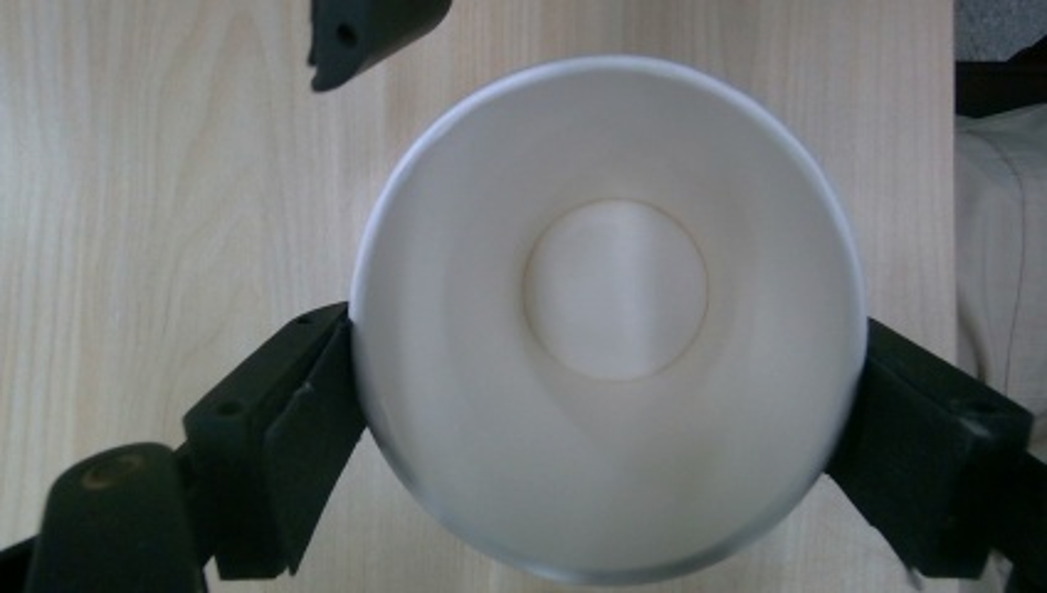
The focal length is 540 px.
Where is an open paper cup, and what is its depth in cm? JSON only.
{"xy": [606, 307], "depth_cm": 11.3}
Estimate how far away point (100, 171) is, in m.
0.183
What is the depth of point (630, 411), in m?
0.100
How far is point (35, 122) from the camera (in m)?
0.185
